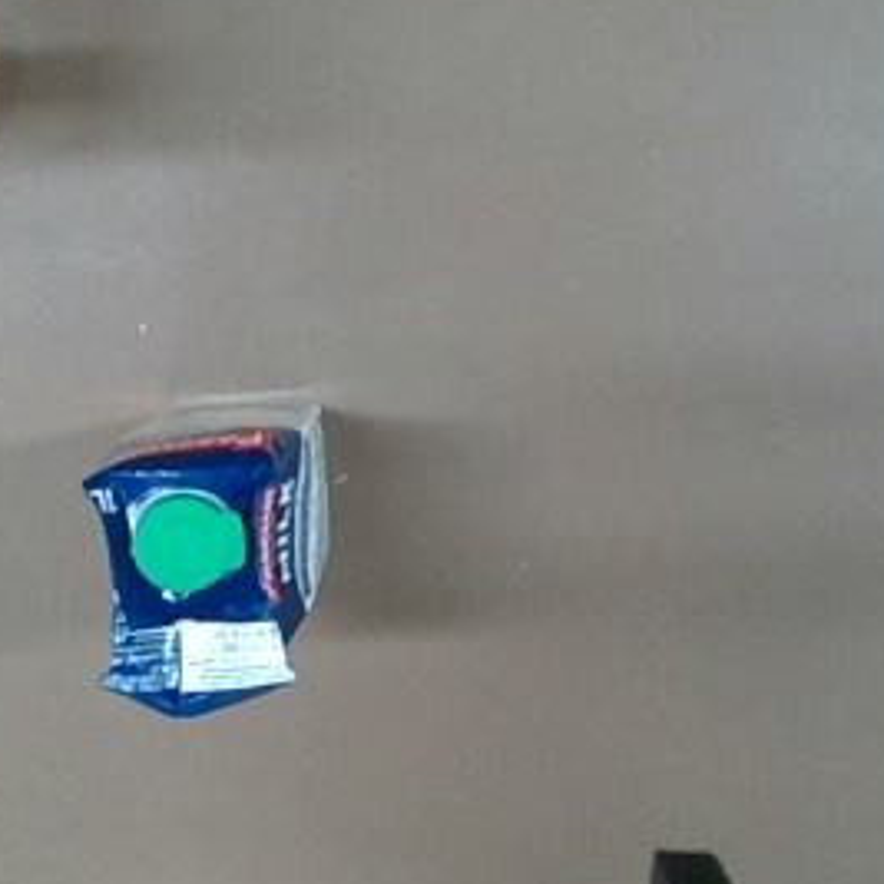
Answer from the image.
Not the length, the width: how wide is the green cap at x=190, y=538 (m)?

Approx. 0.035m

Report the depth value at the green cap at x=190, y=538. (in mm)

Approx. 404mm

